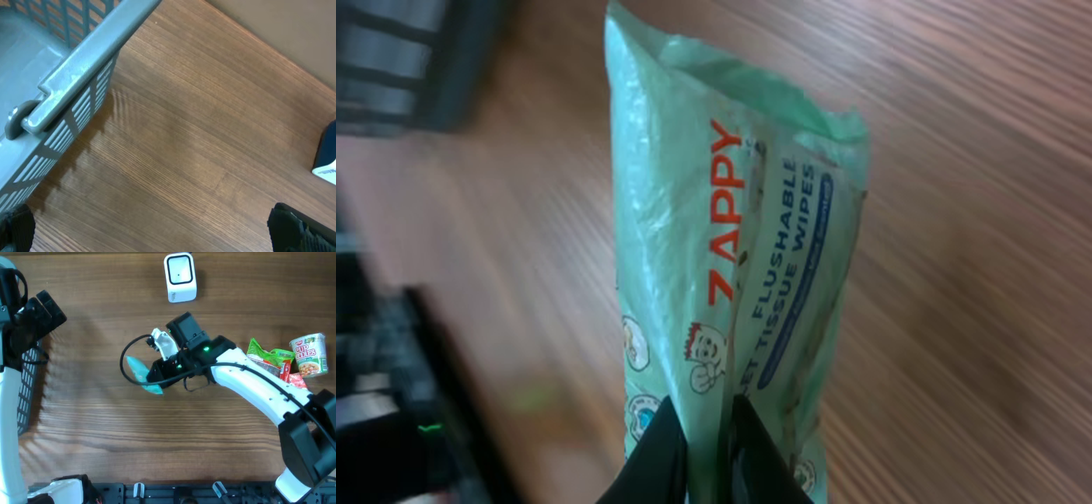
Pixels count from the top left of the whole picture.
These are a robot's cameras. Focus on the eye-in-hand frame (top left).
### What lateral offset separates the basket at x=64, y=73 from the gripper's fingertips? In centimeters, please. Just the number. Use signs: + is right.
-4.1

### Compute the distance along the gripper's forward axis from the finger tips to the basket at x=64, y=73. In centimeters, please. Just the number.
4.3

